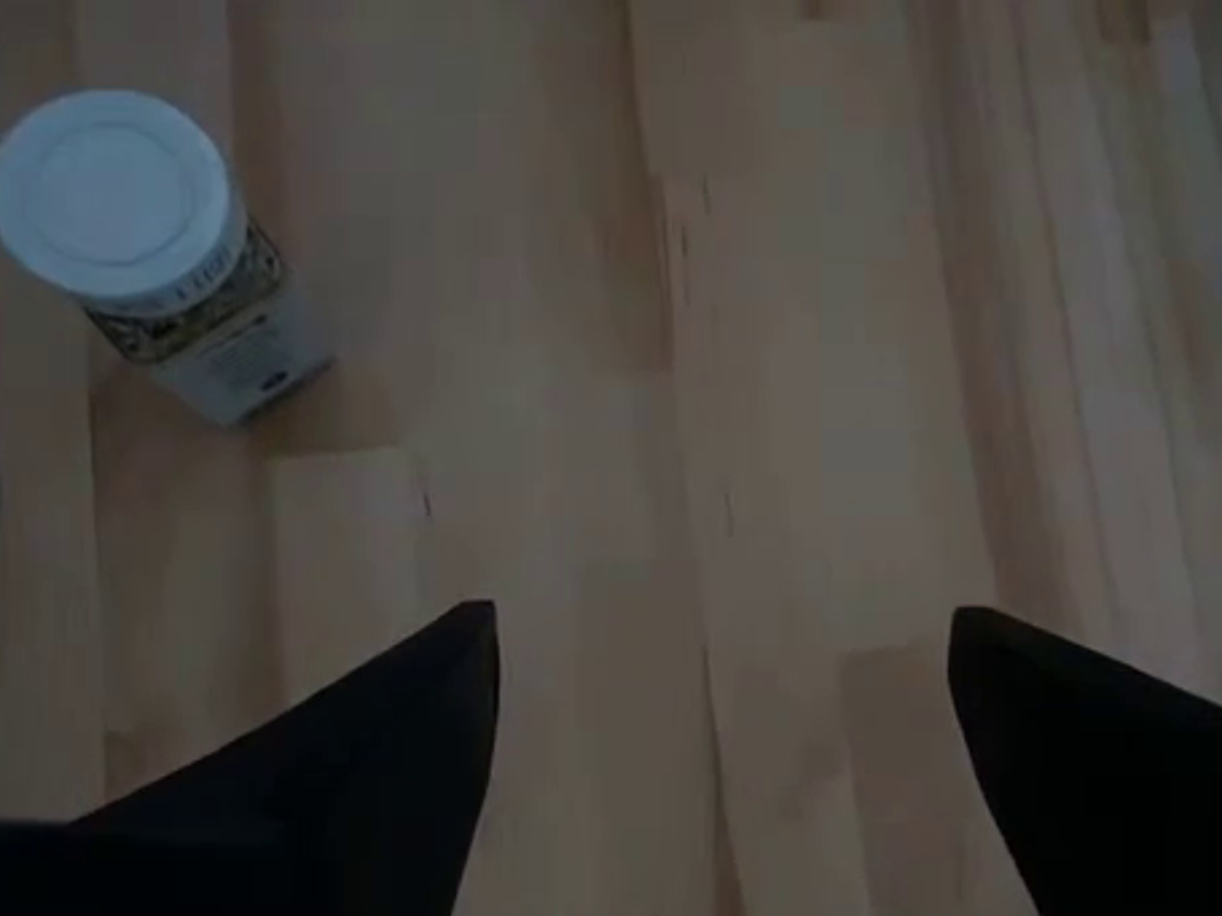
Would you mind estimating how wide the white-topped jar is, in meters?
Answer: 0.041
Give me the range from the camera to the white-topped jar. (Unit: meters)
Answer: 0.173
